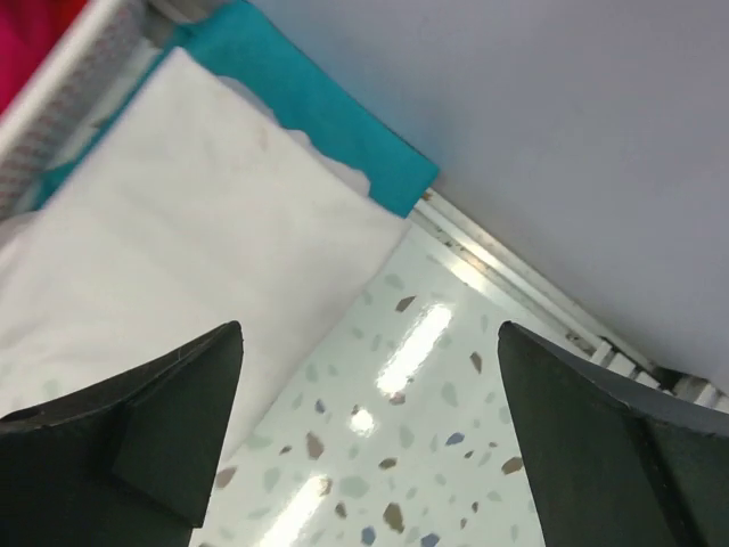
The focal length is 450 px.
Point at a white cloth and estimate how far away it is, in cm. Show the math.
Position in the image: (198, 221)
Endpoints: (54, 199), (284, 382)
Size in pixels = sqrt((284 - 54)**2 + (382 - 199)**2) = 294 px
Physical size ~ 20.1 cm
Distance from the camera = focal length * physical size / size in pixels = 450 * 20.1 / 294 = 30.8 cm
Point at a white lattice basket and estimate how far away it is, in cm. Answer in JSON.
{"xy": [87, 57], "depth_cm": 25.7}
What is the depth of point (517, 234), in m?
0.353
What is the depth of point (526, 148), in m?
0.249
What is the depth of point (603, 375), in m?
0.098
